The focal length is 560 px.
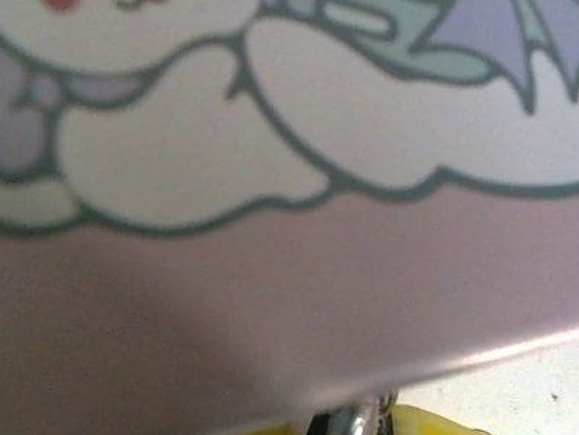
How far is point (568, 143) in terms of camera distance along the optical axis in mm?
35

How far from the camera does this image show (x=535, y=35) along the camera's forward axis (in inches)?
1.45

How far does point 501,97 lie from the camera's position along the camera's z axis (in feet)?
0.11

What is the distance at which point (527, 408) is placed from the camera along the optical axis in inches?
4.48

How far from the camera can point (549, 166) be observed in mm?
34

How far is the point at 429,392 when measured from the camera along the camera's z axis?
0.11 metres
